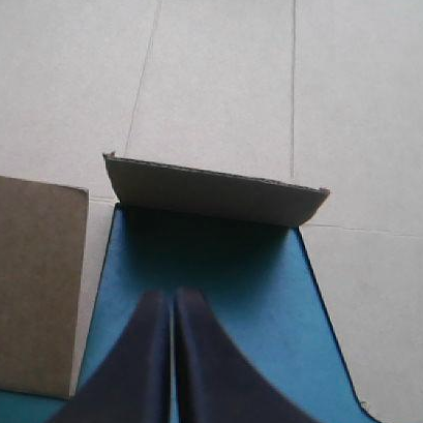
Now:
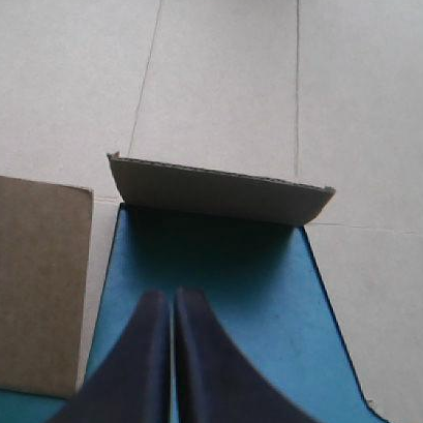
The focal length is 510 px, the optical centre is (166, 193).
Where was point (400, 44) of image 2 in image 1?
[396, 47]
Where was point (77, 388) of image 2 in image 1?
[72, 388]
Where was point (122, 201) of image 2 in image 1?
[118, 201]
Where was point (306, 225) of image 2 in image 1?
[301, 227]
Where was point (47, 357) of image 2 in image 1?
[41, 356]
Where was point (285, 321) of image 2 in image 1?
[280, 321]
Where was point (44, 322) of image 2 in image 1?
[39, 321]
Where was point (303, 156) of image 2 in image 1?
[299, 157]
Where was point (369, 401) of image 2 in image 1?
[362, 402]
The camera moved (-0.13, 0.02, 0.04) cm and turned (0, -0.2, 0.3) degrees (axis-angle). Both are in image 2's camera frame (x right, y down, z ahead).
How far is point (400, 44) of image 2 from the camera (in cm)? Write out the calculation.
In image 1: (396, 47)
Lens distortion: small
With the camera's turn undone = (396, 47) rotated by (0, 0.2, -0.3) degrees = (397, 46)
Disparity in x = 397 − 400 = -3 px, too small to triangulate
Depth by eye ≈ 36.1 cm
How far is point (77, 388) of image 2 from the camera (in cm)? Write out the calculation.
In image 1: (72, 388)
Lens distortion: small
With the camera's turn undone = (72, 388) rotated by (0, 0.2, -0.3) degrees = (75, 388)
Disparity in x = 75 − 77 = -2 px, too small to triangulate
Depth by eye ≈ 23.5 cm
